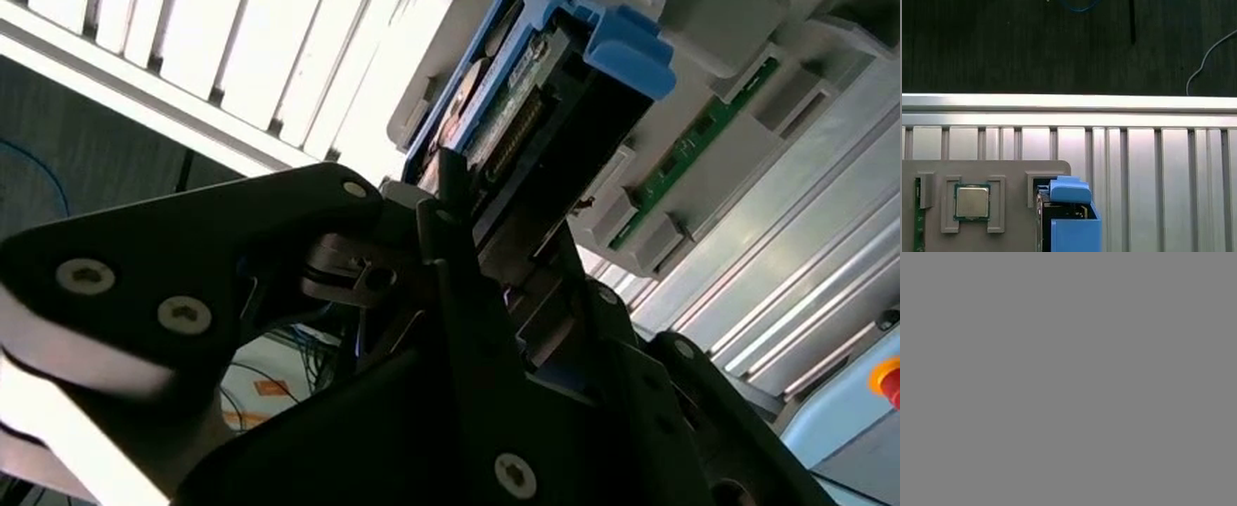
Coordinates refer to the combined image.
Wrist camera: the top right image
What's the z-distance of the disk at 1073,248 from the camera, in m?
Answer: 0.120 m
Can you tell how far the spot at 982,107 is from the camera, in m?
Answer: 0.354 m
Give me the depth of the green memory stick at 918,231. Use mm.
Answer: 301 mm
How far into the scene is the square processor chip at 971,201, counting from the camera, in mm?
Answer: 316 mm
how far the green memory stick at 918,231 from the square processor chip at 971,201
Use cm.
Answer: 5.9 cm
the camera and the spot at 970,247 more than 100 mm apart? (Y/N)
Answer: Y
